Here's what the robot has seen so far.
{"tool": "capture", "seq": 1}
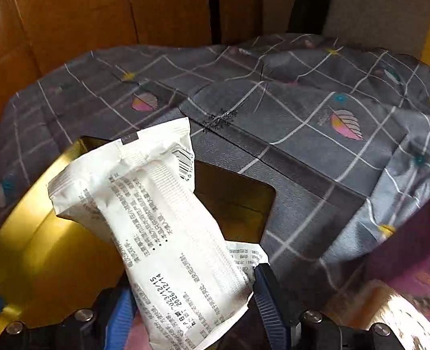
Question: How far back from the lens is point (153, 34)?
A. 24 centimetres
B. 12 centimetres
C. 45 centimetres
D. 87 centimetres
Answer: D

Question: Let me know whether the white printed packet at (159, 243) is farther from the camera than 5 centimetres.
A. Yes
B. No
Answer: A

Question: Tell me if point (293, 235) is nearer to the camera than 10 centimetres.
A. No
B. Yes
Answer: A

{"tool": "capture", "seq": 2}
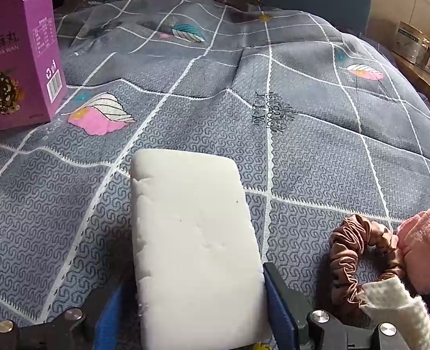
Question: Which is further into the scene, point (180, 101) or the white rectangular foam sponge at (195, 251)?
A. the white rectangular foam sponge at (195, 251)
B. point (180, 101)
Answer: B

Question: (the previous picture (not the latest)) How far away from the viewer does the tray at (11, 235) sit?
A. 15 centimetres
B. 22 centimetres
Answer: B

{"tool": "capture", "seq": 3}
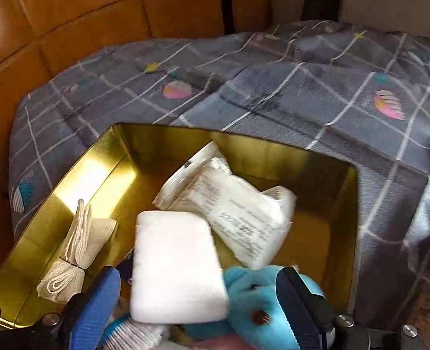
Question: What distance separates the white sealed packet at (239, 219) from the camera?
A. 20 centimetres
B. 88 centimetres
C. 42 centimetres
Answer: A

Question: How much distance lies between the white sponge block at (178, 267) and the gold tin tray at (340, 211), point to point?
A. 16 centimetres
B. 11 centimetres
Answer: A

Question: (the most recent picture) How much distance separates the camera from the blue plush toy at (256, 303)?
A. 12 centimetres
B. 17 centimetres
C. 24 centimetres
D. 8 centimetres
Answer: A

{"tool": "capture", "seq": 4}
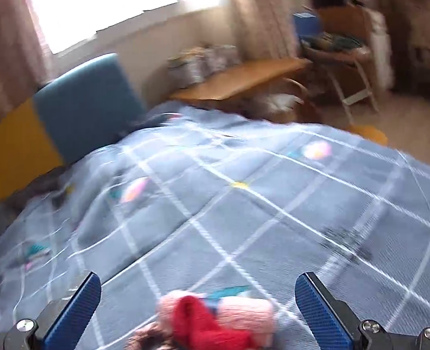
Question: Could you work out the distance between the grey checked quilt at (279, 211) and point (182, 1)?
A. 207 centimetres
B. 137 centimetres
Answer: B

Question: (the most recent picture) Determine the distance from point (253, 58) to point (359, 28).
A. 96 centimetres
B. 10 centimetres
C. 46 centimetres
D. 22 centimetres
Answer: A

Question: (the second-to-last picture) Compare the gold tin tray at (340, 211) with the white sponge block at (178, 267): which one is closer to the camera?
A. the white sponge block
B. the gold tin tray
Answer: A

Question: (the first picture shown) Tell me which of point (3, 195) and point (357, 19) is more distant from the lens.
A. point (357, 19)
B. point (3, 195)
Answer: A

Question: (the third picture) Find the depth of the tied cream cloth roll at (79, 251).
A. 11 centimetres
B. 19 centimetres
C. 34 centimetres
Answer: B

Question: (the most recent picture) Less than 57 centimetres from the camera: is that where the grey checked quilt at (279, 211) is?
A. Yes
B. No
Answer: A

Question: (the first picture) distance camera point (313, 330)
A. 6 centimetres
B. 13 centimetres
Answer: A

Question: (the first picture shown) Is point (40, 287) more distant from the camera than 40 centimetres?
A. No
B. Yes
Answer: A

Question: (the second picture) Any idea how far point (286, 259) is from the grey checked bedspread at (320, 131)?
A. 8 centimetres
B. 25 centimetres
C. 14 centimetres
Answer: C

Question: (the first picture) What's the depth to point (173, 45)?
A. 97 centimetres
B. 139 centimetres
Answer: A

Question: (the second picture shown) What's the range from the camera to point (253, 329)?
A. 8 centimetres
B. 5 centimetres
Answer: A

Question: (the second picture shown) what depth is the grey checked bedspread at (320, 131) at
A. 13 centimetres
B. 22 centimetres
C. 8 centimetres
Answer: B

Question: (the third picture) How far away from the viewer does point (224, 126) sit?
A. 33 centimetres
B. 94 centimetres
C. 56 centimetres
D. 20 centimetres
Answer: A

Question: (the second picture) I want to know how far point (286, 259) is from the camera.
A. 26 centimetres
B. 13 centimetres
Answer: B

